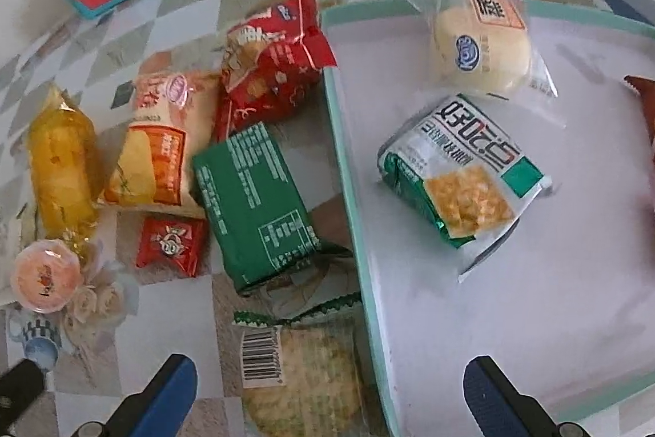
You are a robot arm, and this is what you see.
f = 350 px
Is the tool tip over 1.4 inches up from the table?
No.
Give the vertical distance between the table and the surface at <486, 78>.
1.5 inches.
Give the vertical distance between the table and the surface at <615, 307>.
0.0 inches.
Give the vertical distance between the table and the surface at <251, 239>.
0.9 inches.
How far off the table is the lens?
6.1 inches.
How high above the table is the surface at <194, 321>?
0.0 inches.
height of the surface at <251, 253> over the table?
0.9 inches.
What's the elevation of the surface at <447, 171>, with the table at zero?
1.1 inches.
